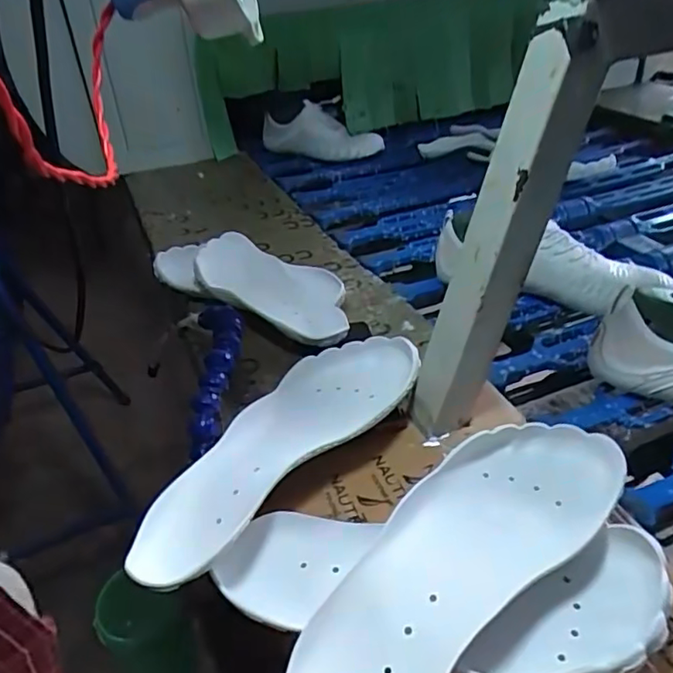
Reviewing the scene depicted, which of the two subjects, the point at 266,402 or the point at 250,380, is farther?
the point at 250,380

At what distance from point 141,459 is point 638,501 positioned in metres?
1.436

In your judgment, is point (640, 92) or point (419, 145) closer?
point (419, 145)

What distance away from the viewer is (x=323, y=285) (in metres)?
0.676

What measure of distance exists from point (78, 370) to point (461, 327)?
47.88 inches

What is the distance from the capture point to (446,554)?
14.78 inches

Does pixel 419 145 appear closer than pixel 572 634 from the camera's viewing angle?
No

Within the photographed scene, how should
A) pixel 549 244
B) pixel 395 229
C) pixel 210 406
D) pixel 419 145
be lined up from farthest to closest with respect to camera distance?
pixel 419 145 > pixel 395 229 > pixel 549 244 > pixel 210 406

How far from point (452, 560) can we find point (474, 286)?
0.197 metres

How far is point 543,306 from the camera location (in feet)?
2.393

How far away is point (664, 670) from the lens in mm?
338

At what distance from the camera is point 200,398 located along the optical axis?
46.8cm

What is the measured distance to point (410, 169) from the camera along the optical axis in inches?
47.38

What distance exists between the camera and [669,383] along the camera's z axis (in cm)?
55.7

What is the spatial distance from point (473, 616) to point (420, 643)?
0.034 m

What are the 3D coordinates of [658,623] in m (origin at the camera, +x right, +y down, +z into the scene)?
(0.179, 0.159, 0.326)

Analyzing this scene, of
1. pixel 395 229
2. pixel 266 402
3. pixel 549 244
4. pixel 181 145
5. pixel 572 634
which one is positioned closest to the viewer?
pixel 572 634

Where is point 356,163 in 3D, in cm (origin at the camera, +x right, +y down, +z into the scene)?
(4.2, -36.6, 124.5)

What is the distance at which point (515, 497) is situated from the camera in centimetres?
42.7

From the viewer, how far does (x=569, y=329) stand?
682 mm

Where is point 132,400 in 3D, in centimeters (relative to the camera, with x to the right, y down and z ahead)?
(-58.1, 18.2, 167.6)

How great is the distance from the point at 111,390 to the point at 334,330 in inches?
49.41

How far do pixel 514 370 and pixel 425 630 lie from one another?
35.8 cm
